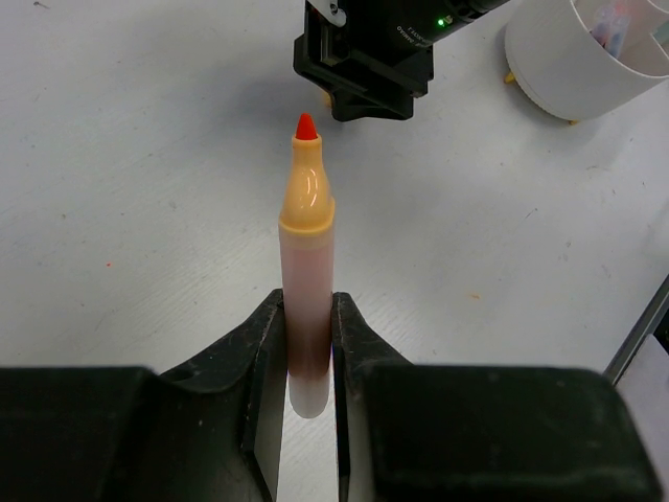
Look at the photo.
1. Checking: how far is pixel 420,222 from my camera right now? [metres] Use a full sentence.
Measured from the camera, pixel 420,222 is 0.358 m away.
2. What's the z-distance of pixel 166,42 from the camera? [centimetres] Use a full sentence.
Pixel 166,42 appears at a camera distance of 32.3 cm.
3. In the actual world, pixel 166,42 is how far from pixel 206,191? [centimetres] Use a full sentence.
As the crow flies, pixel 166,42 to pixel 206,191 is 12.9 cm.
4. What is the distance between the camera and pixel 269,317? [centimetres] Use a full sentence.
The depth of pixel 269,317 is 11.4 cm.
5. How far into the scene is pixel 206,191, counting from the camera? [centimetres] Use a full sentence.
The camera is separated from pixel 206,191 by 30.6 cm.
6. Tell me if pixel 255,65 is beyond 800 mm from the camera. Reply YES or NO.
NO
